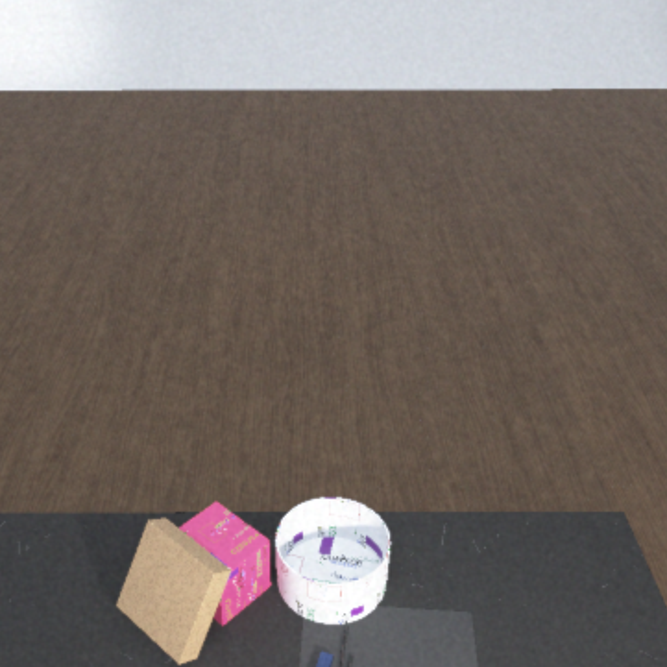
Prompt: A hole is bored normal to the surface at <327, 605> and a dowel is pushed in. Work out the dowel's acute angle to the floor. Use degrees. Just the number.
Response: 1

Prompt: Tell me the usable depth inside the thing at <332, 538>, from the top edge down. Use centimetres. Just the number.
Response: 7

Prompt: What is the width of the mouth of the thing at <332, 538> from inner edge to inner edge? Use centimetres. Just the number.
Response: 15

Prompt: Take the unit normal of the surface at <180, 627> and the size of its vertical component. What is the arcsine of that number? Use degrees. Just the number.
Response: 31

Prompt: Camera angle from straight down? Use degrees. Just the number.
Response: 56

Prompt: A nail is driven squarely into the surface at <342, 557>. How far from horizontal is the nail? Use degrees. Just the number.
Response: 90

